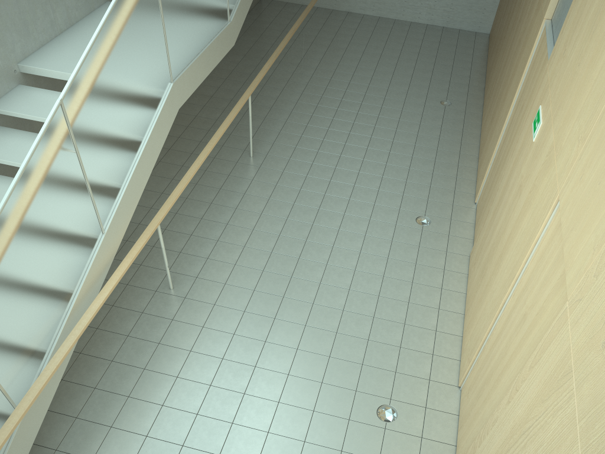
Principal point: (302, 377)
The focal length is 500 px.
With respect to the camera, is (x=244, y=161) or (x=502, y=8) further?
(x=502, y=8)

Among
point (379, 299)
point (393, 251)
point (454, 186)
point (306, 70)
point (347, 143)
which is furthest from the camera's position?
point (306, 70)

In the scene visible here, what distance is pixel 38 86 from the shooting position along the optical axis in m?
5.02

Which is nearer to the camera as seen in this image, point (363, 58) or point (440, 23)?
point (363, 58)

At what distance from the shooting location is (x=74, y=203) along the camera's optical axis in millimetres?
3566

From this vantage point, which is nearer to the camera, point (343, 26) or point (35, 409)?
point (35, 409)

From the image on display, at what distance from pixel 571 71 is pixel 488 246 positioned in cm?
165

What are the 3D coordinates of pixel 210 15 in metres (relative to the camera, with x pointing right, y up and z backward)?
(-0.90, 3.56, -4.94)

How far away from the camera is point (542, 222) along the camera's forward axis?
326cm

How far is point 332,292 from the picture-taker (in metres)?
5.37

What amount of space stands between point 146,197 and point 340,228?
7.95 ft

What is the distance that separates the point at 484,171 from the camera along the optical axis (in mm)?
6243

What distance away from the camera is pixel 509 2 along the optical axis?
788cm

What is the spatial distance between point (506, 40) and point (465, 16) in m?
3.40

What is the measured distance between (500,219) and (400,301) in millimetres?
1241

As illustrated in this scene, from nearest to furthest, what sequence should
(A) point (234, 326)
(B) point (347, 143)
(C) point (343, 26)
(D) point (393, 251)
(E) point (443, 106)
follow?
(A) point (234, 326)
(D) point (393, 251)
(B) point (347, 143)
(E) point (443, 106)
(C) point (343, 26)

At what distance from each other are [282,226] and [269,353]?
77.2 inches

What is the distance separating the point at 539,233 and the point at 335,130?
500 cm

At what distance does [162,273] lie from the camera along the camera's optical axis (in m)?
5.40

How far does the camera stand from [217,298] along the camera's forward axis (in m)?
5.22

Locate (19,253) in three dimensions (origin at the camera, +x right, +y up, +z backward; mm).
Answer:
(-1775, 777, -3144)

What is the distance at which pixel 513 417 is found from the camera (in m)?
2.90

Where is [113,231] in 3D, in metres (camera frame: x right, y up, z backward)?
(-1.55, 1.19, -4.10)
